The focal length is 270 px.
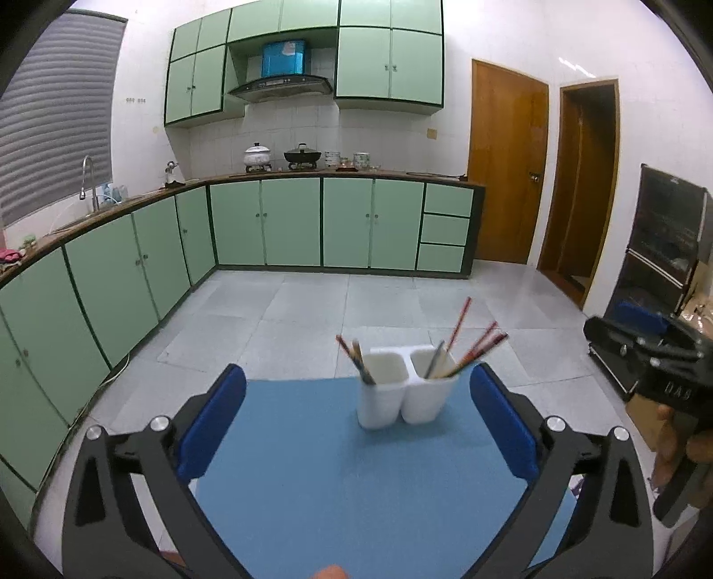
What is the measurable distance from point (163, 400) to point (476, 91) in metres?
3.181

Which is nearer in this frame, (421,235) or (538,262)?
(421,235)

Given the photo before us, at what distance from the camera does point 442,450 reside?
1.238 feet

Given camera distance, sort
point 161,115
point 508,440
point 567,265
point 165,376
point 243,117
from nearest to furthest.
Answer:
point 508,440 → point 165,376 → point 161,115 → point 243,117 → point 567,265

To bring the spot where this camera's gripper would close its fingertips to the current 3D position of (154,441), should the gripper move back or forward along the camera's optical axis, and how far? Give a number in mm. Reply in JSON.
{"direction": "back", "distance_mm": 73}

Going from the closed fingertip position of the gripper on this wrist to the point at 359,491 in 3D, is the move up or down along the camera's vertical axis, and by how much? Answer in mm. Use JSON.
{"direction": "down", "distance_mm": 251}

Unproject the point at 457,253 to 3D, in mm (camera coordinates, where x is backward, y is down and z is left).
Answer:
(-2054, -302, -782)

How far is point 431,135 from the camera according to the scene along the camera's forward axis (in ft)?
6.878

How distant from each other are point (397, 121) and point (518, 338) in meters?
1.985

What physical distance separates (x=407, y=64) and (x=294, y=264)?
181.5 cm

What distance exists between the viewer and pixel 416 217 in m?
1.934

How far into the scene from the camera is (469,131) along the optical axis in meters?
2.048

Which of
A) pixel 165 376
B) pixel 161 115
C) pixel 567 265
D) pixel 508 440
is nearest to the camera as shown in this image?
pixel 508 440

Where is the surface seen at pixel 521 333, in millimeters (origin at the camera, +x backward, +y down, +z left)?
(-1503, 263, -1034)

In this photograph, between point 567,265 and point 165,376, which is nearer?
point 165,376

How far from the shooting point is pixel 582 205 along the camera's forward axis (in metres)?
2.071

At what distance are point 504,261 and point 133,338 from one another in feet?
10.696

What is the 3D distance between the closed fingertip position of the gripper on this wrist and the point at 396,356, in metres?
0.300

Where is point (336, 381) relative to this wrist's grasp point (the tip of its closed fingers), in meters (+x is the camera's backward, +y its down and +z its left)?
(-0.384, 0.139, 0.043)

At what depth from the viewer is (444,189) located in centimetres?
182.1

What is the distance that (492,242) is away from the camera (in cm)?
255.5

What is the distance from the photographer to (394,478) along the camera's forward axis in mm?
337

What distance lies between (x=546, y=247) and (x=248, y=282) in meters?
2.903

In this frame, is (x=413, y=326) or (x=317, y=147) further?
(x=317, y=147)

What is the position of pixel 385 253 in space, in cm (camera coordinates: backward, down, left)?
(-208.1, -29.6, -20.9)

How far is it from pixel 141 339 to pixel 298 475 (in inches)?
60.58

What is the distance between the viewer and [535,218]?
2.397 metres
